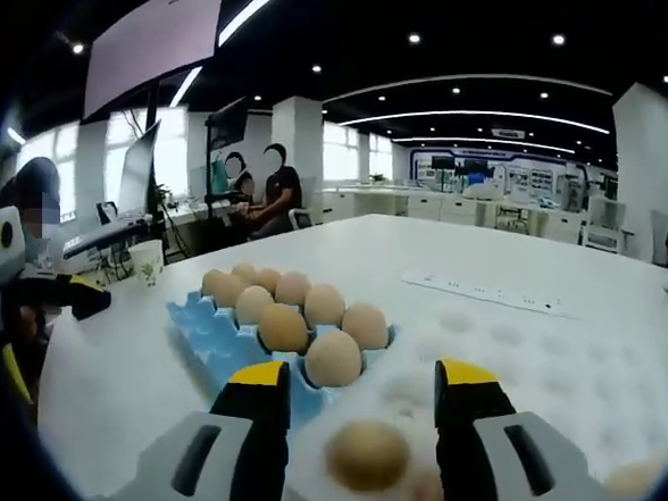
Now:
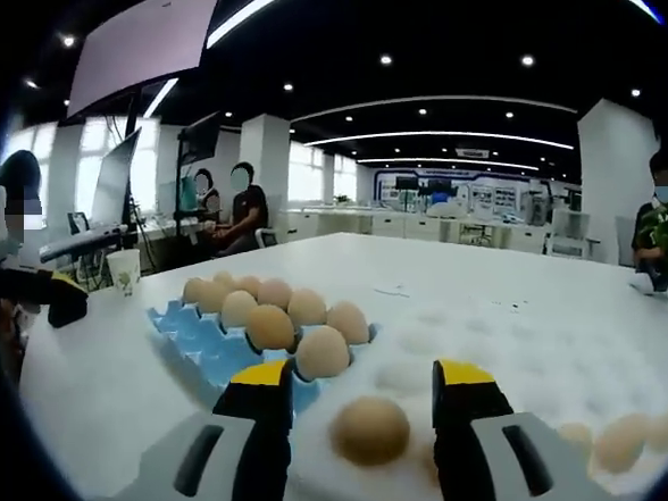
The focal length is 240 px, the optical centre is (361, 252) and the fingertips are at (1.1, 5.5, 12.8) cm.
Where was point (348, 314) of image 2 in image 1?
[365, 315]
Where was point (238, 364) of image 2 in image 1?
[245, 362]
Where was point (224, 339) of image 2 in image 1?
[237, 335]
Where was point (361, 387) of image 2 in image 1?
[370, 401]
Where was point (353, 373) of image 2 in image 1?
[365, 383]
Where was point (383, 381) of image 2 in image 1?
[396, 392]
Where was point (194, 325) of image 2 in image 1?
[210, 320]
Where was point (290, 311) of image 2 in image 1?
[306, 309]
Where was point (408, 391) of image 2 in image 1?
[419, 403]
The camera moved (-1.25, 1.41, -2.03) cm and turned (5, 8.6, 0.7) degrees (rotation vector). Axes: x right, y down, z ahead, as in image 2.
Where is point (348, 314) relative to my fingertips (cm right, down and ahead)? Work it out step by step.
Match in image 1: (365, 315)
Lens distortion: small
With the camera's turn undone = (365, 315) rotated by (-5, -8.6, -0.7) degrees = (329, 339)
Disparity in y = 339 - 314 = 25 px
Pixels from centre = 339 - 252 = 87 px
Depth = (focal length * move down - pixels from centre * move ahead) / disparity = (240 * 1.41 - 87 * (-2.03)) / 25 = (338.4 - (-176.61)) / 25 = 515.01 / 25 = 20.6 cm
Right of the camera = (x - centre x) * depth / focal length = (348 - 361) * 20.6 / 240 = -1.1 cm
Down from the camera = (y - centre y) * depth / focal length = (314 - 252) * 20.6 / 240 = 5.3 cm
From the fingertips = (right, down, depth) - fingertips = (-1.1, 5.3, 20.6) - (1.1, 5.5, 12.8) = (-2.2, -0.2, 7.8) cm
Would closing now pinch that exact spot? no
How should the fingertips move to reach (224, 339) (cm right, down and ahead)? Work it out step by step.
Match in image 1: (237, 335)
Lens distortion: significant, but it mostly cancels in the depth
With the camera's turn undone = (237, 335) rotated by (-5, -8.6, -0.7) degrees = (182, 371)
Disparity in x = 182 - 224 = -42 px
Pixels from centre = 182 - 361 = -179 px
Depth = (focal length * move right - pixels from centre * move ahead) / disparity = (240 * (-1.25) - (-179) * (-2.03)) / (-42) = (-300 - 363.37) / (-42) = -663.37 / (-42) = 15.8 cm
Right of the camera: about -10.8 cm
Down from the camera: about 6.8 cm
From the fingertips = (right, down, depth) - fingertips = (-10.8, 6.8, 15.8) - (1.1, 5.5, 12.8) = (-11.9, 1.3, 3.0) cm
Would closing now pinch that exact spot? no
